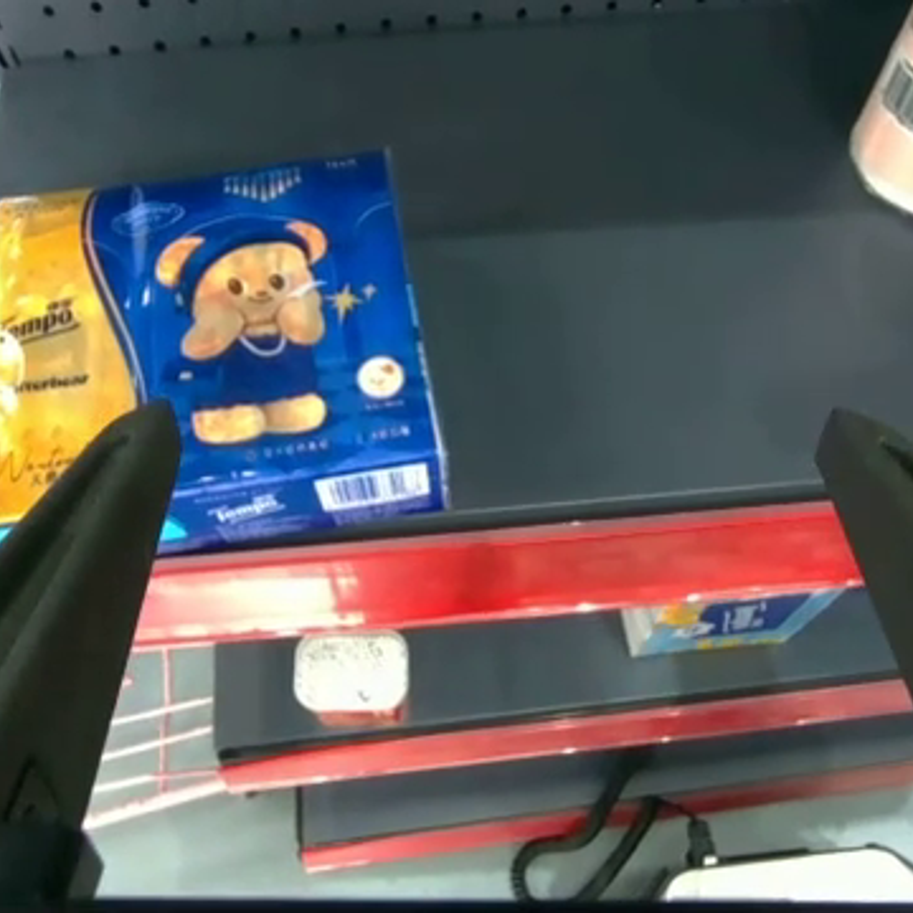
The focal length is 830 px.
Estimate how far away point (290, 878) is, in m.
1.088
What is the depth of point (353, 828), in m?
1.021
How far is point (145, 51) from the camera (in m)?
0.422
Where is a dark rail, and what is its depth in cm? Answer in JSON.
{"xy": [495, 713], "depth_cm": 68.3}
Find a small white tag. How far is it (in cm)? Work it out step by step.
Location: (348, 673)
Edge pixels: (295, 672), (407, 672)
Span in the image = 407 − 295 = 112 px
Real span ≈ 8.2 cm
Depth = focal length × real span ÷ span in the image = 830 × 8.2 ÷ 112 = 60.8 cm
